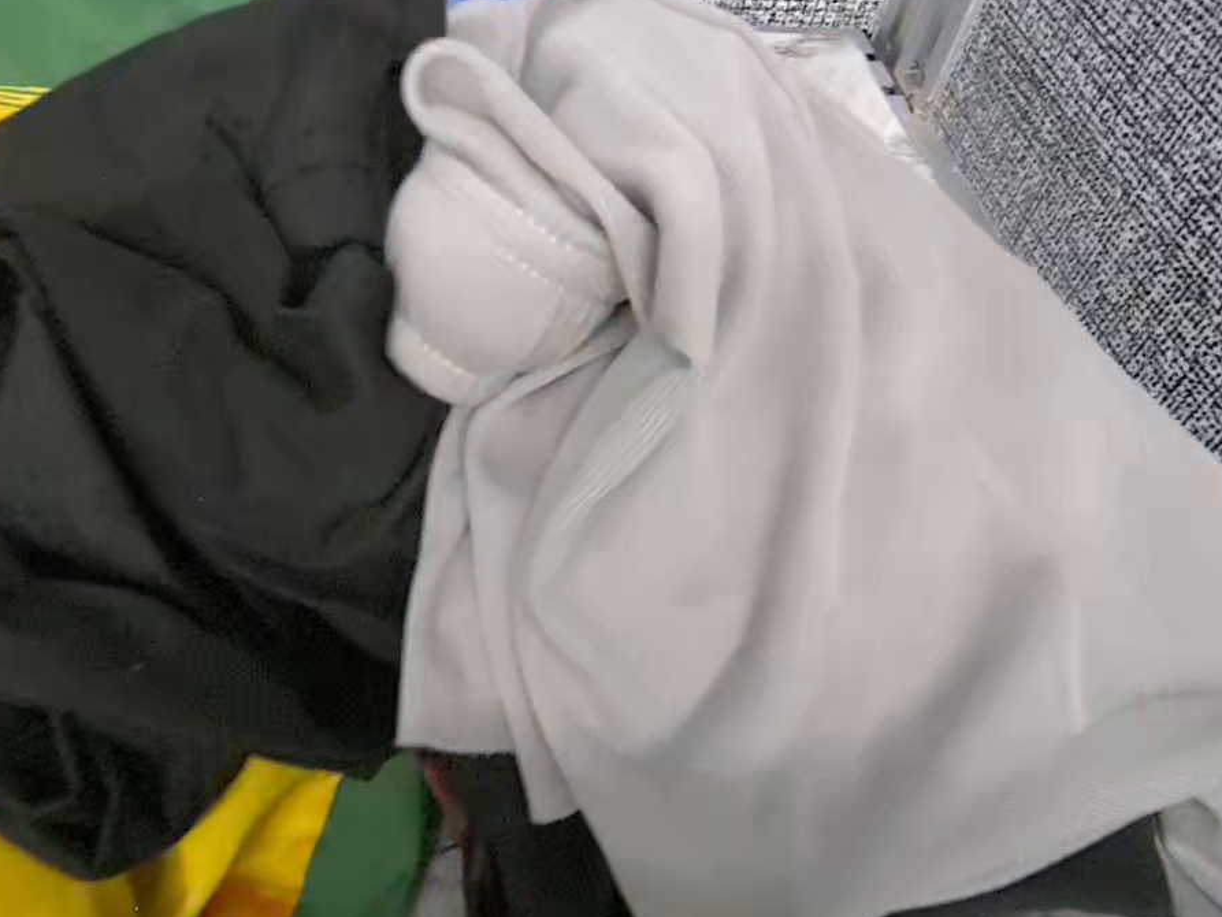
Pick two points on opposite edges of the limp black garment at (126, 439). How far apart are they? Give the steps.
Real span ≈ 17.3 cm
Endpoints: (123, 870), (129, 52)
Apparent span = sqrt((129 - 123)^2 + (870 - 52)^2) = 818 px
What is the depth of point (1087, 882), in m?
0.177
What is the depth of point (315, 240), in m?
0.170
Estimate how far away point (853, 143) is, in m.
0.210
